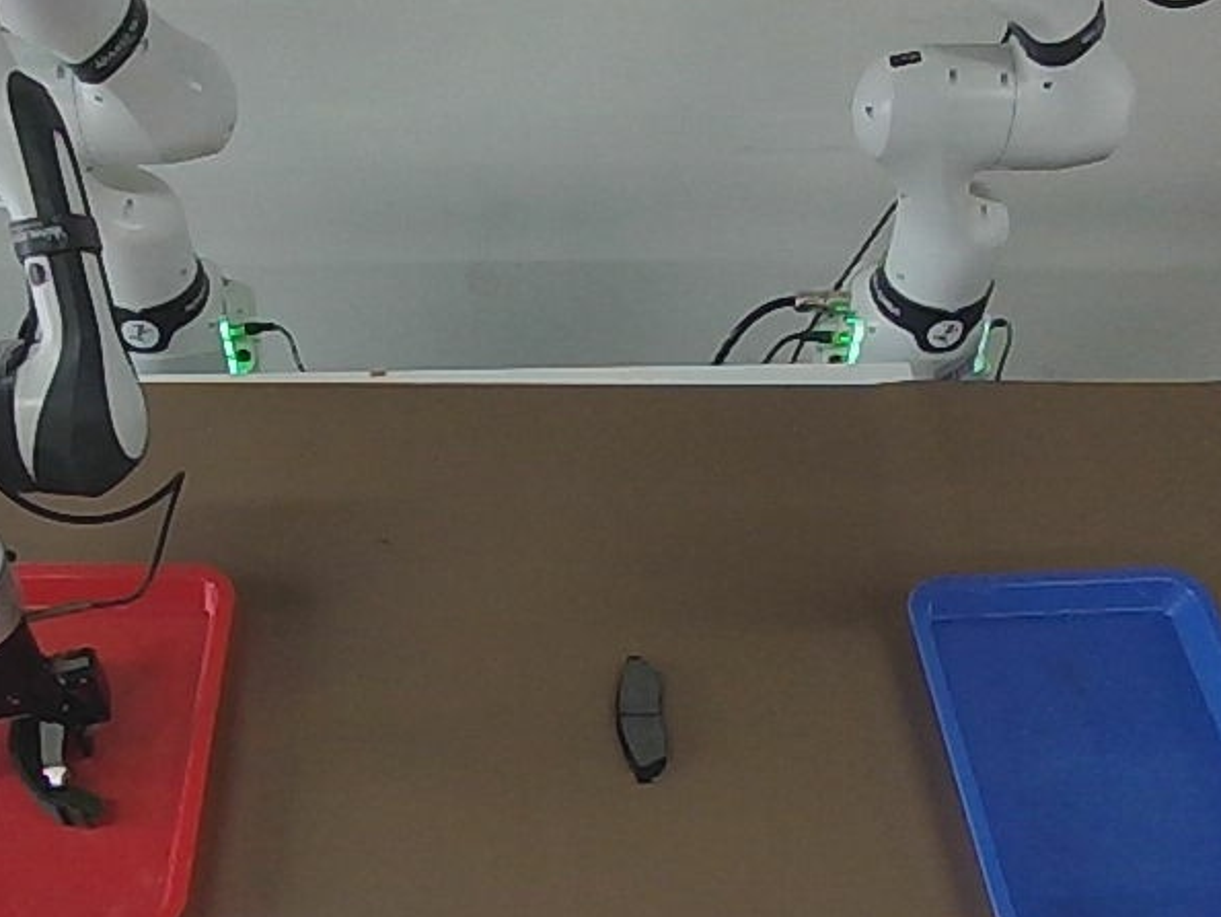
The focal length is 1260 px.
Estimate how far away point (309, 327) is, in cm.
197.3
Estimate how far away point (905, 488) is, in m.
1.173
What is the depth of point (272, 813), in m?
0.970
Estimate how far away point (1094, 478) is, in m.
1.181
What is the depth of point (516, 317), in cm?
199.6
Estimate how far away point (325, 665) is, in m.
1.049
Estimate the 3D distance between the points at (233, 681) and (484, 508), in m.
0.277
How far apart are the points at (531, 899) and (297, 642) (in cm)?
30.2
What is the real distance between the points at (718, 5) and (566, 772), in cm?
109.4
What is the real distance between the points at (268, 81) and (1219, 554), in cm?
127.1
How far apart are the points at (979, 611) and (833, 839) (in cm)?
25.8
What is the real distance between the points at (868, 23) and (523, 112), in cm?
45.8
